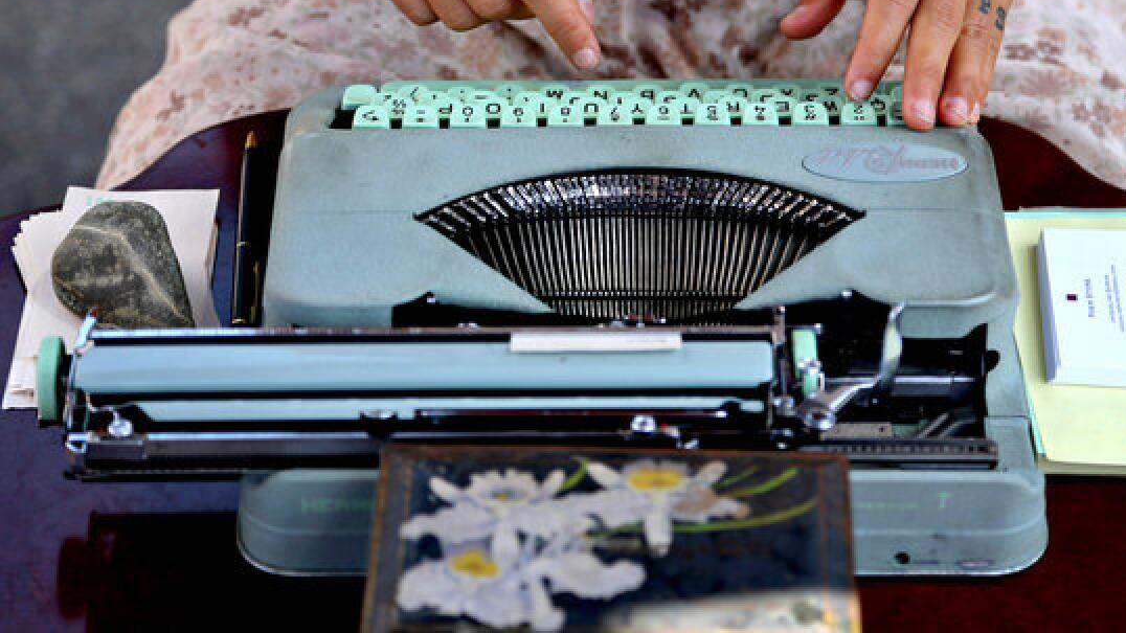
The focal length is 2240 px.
> Hey, how wide's the smooth gray stone?
[a] 8.6 cm
[b] 4.9 cm
[c] 1.5 cm
[d] 2.7 cm
b
> How far off is the typewriter at pixel 602,314 from the smooth gray stone at pixel 121,269?
[a] 27.6 cm
[b] 18.7 cm
[c] 12.7 cm
[d] 8.6 cm
b
> What's the overall length of the typewriter keyboard?
[a] 21.9 cm
[b] 51.3 cm
[c] 33.5 cm
a
> What is the length of the typewriter at pixel 602,314 at its widest or tallest, whichever is longer?
[a] 72.6 cm
[b] 34.5 cm
b
